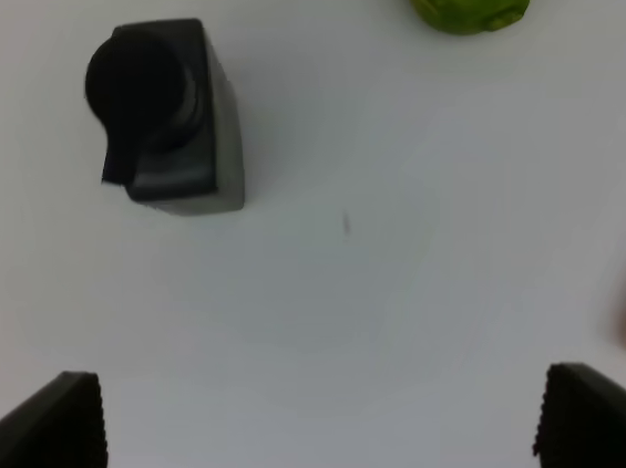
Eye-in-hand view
- Depth order question: does the surface at (602, 394) come after the surface at (502, 20) going away from the camera?
- No.
- Less than 60 centimeters from the camera: is that where the surface at (408, 461) is?
- Yes.
- i need the depth for the surface at (26, 377)
Measure in centimetres.
- 33.4 centimeters.
- Tell me how far it is between the surface at (340, 456) and the surface at (408, 461). Measure in centimetres.
- 3.2 centimeters.
